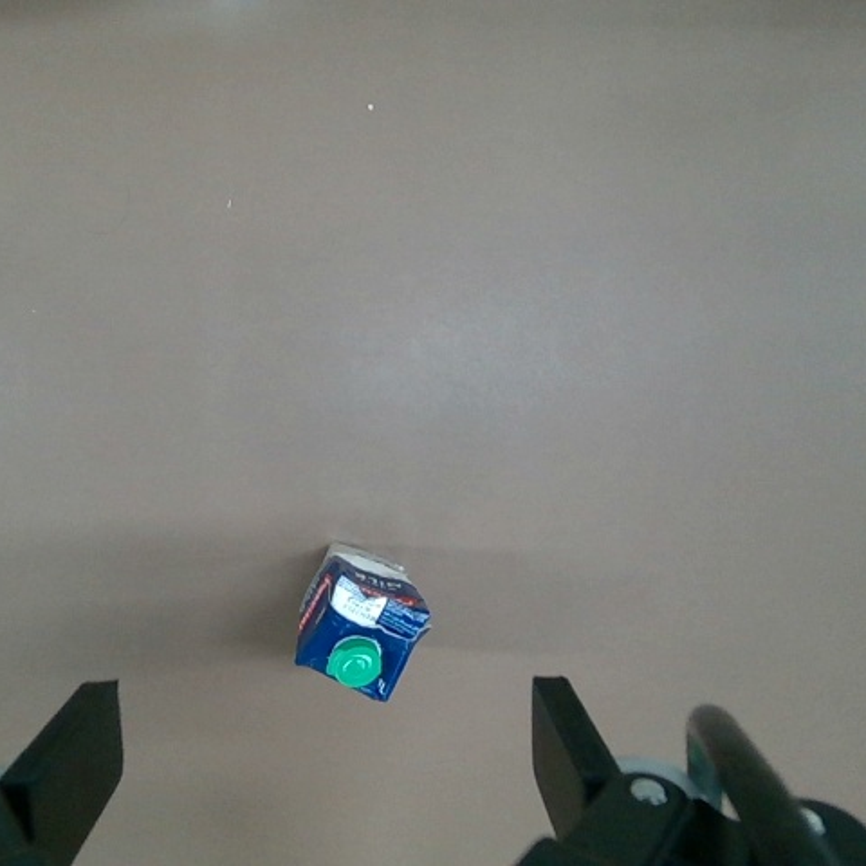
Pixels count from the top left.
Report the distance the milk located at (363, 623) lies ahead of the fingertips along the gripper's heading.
26.9cm
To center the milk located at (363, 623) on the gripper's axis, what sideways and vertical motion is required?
Right by 0.8cm, down by 9.0cm
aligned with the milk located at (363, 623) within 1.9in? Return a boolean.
False
